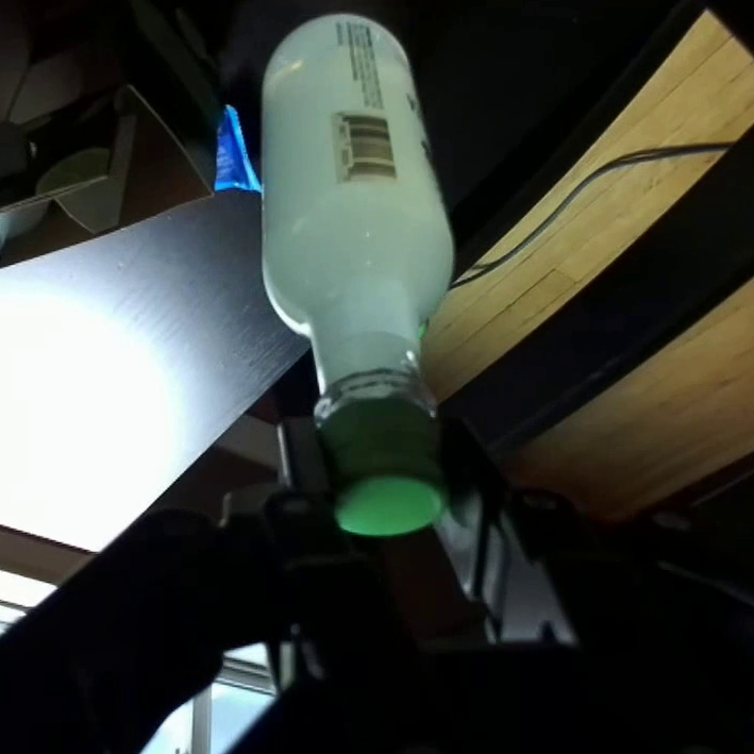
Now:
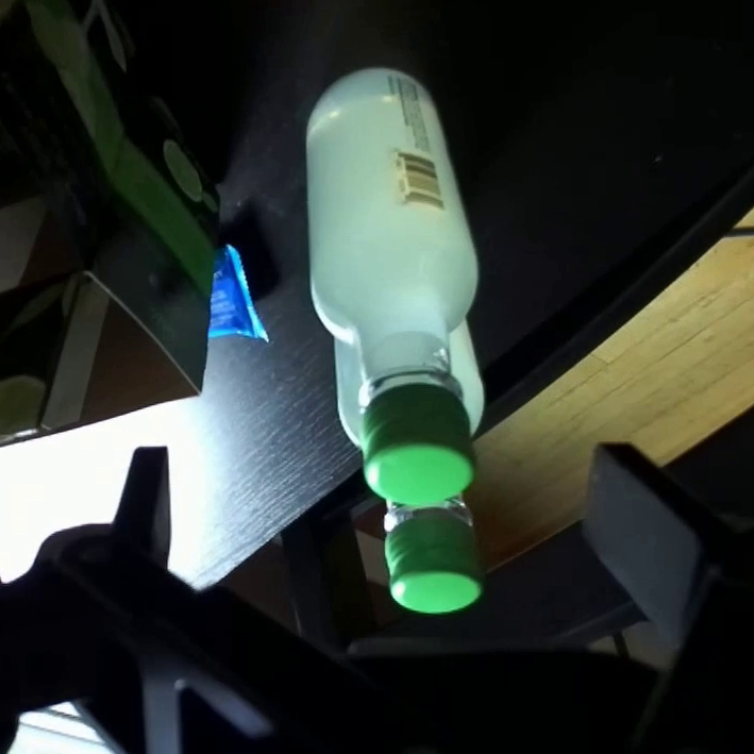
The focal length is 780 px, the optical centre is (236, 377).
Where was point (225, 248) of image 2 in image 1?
[226, 108]
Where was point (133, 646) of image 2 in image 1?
on the gripper
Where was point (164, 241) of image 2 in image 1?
[180, 80]
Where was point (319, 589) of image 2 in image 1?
hidden
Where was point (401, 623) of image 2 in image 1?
hidden
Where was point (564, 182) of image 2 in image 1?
[500, 44]
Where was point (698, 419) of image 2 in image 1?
hidden
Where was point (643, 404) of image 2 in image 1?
hidden
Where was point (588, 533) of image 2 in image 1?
on the gripper
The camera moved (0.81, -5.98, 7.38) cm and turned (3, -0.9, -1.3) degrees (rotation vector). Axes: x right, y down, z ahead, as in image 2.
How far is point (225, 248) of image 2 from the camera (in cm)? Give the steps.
Same point in image 1: (226, 108)
Lens distortion: small
Without the rotation = (226, 108) rotated by (-3, 0.9, 1.3) degrees = (244, 153)
Disparity in y = 153 - 248 = -95 px
Pixels from centre = 153 - 377 = -224 px
Depth = (focal length × move down - pixels from centre × move ahead) / disparity = (780 × (-5.98) - (-224) × 7.38) / (-95) = (-4664.4 - (-1653.12)) / (-95) = -3011.28 / (-95) = 31.7 cm
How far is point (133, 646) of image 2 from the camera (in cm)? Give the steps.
Same point in image 1: it moves with the camera, so can't triangulate
Depth by eye ≈ 9.7 cm
